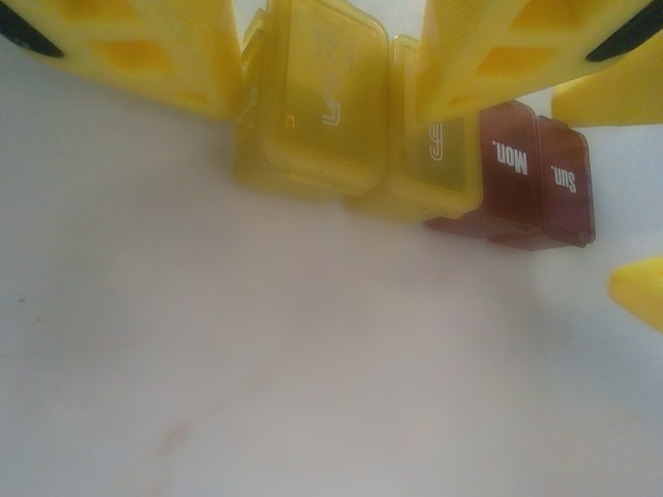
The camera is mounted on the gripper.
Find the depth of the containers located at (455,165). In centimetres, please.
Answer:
9.6 centimetres
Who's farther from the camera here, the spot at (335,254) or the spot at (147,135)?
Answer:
the spot at (335,254)
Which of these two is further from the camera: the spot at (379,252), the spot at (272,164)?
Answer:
the spot at (379,252)
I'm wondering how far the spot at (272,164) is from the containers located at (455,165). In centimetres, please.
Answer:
4.4 centimetres
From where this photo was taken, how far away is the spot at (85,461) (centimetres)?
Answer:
7.1 centimetres
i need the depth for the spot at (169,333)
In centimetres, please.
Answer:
8.2 centimetres
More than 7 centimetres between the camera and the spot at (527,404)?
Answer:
yes
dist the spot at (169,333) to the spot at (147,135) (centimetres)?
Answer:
4.2 centimetres
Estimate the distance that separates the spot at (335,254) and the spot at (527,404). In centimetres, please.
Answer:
9.0 centimetres
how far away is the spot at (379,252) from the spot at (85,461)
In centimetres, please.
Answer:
7.9 centimetres
